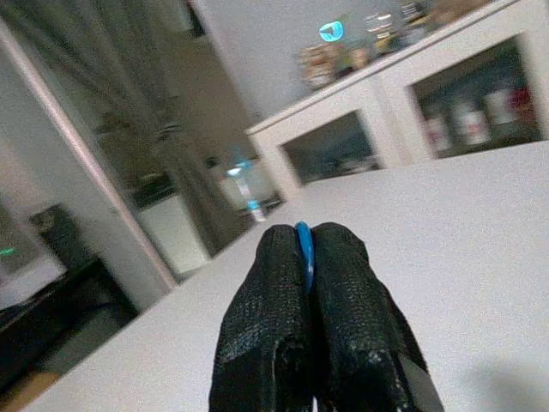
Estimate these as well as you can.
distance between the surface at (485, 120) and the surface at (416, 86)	21.7 centimetres
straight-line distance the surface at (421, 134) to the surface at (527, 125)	25.3 centimetres
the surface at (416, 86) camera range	87.1 centimetres
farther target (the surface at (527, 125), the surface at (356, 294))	the surface at (527, 125)
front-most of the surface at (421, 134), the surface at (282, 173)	the surface at (421, 134)
